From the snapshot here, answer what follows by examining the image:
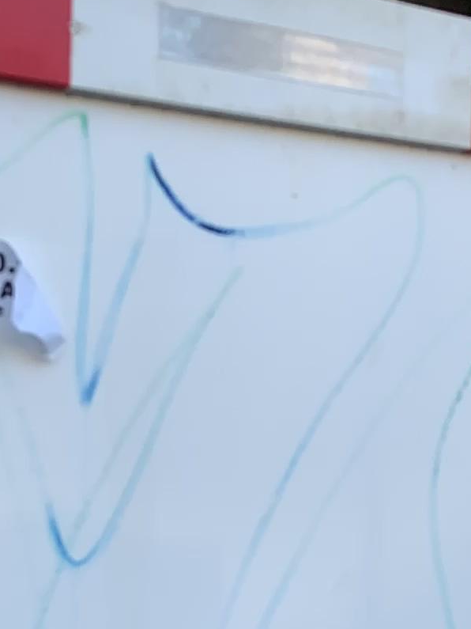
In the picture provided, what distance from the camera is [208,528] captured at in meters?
1.29

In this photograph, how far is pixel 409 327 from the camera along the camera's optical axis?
1.42m

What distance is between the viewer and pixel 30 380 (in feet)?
3.94

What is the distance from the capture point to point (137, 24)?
1.26 meters

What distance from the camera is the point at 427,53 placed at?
1422 millimetres

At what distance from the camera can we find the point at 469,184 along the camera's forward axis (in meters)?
1.47

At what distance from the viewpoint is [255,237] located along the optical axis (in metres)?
1.32

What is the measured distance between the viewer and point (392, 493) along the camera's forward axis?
1.40 m

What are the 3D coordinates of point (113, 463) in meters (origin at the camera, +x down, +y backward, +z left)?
(0.15, -1.24, 0.12)

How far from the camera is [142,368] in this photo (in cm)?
126
